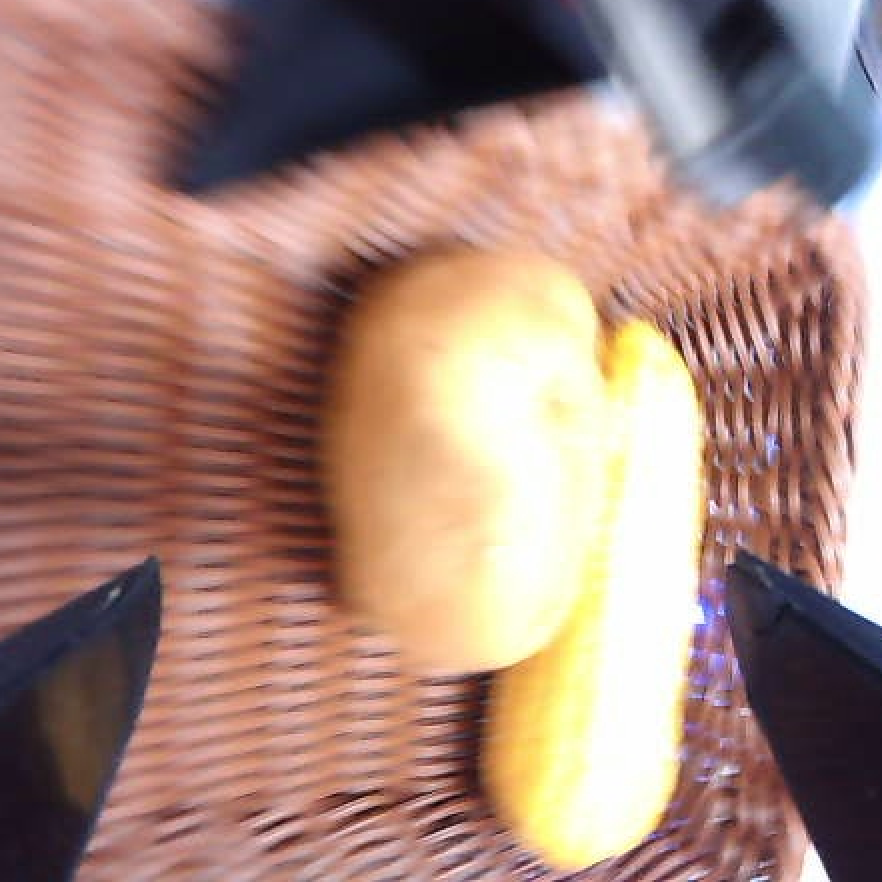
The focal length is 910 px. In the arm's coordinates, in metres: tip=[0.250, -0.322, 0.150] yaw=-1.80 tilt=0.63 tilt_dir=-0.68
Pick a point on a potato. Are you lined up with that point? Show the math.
Potato: at (465, 427)
Where the gripper would land if lowered straight down: (343, 589)
Error right in the picture ≈ 0.020 m
Error up in the picture ≈ 0.034 m
Picture right, in the arm's axes = (cos(yaw), sin(yaw)) = (cos(-1.80), sin(-1.80)) = (-0.227, -0.974)
Picture up, in the arm's axes = (-sin(yaw), cos(yaw)) = (0.974, -0.227)
Move = error right × picture right + error up × picture up = 0.020 × (-0.227, -0.974) + 0.034 × (0.974, -0.227) = (0.029, -0.027) m
Target = tip + move = (0.250, -0.322) + (0.029, -0.027) = (0.279, -0.349) m
Length of the move = √(0.029² + (-0.027)²) = 0.040 m
Lined up (within 0.02 m)? 0.040 ≥ 0.02, so no
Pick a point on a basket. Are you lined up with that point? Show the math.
Basket: at (61, 357)
Where the gripper would land if lowered straight down: (343, 589)
Error right in the picture ≈ -0.063 m
Error up in the picture ≈ 0.049 m
Picture right, in the arm's axes = (cos(yaw), sin(yaw)) = (cos(-1.80), sin(-1.80)) = (-0.227, -0.974)
Picture up, in the arm's axes = (-sin(yaw), cos(yaw)) = (0.974, -0.227)
Move = error right × picture right + error up × picture up = -0.063 × (-0.227, -0.974) + 0.049 × (0.974, -0.227) = (0.062, 0.050) m
Target = tip + move = (0.250, -0.322) + (0.062, 0.050) = (0.312, -0.272) m
Length of the move = √(0.062² + 0.050²) = 0.080 m
Lined up (within 0.02 m)? 0.080 ≥ 0.02, so no
